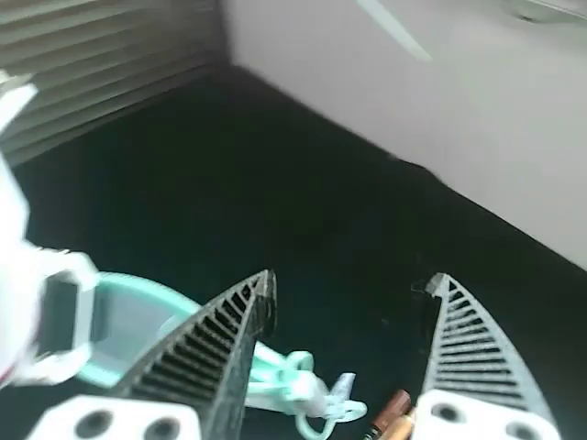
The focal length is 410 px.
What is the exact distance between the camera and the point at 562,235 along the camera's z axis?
0.50 m

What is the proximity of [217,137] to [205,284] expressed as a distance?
279mm

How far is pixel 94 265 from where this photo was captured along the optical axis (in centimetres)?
47.7

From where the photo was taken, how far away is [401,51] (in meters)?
0.57

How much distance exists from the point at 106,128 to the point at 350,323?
499 millimetres

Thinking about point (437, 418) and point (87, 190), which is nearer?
point (437, 418)

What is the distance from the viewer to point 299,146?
637 mm

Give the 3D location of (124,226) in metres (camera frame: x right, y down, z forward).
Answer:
(-0.227, 0.008, 0.519)

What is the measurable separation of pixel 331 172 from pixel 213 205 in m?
0.17

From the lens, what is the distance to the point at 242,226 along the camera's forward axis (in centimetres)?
52.1

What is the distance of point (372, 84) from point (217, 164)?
26.8 centimetres

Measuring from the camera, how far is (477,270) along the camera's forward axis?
48.1 cm

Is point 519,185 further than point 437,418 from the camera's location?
Yes

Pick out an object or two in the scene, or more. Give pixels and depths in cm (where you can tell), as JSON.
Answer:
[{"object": "pouch", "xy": [138, 321]}, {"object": "pencils", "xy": [390, 417], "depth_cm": 37.5}]

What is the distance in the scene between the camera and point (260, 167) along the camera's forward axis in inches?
23.69

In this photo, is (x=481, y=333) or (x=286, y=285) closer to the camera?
(x=481, y=333)

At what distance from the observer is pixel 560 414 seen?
37.6 centimetres

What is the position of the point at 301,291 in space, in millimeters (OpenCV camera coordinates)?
(-5, 79, 458)
